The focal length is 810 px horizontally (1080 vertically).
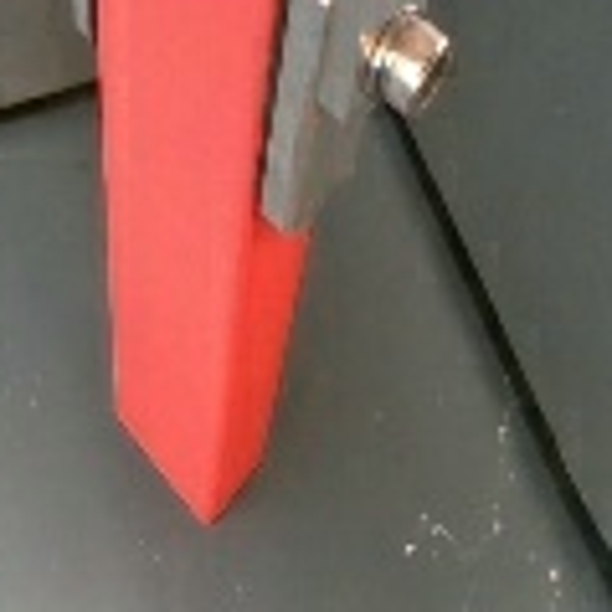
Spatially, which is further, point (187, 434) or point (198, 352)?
point (187, 434)

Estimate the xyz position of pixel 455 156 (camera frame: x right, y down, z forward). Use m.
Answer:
(0.049, -0.038, 0.282)

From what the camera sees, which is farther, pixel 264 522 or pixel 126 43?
pixel 264 522

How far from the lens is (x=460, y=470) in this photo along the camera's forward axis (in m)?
0.253

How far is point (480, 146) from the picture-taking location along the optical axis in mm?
278

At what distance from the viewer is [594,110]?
0.260 meters

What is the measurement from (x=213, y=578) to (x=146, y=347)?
58 mm

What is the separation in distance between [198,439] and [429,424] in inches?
3.28

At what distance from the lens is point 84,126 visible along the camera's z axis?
284 millimetres

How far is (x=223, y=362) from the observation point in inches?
6.91

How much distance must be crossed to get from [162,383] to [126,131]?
6.3 centimetres

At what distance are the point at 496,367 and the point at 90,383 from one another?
0.420 feet

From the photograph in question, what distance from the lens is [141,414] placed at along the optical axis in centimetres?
22.3

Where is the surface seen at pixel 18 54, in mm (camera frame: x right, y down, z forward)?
(-101, -67, 269)

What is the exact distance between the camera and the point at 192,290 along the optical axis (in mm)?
168

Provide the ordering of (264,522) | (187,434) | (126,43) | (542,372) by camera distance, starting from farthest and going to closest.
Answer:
(542,372)
(264,522)
(187,434)
(126,43)

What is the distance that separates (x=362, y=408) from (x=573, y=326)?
63mm

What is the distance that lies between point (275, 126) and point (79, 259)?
15.1 centimetres

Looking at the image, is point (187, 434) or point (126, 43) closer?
point (126, 43)

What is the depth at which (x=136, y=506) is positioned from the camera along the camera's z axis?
0.229 metres

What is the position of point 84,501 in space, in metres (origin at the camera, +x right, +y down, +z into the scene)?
(-0.064, 0.042, 0.227)

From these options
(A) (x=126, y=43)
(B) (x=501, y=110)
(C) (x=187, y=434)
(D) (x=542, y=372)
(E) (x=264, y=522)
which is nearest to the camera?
(A) (x=126, y=43)

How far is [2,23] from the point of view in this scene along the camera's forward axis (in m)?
0.265
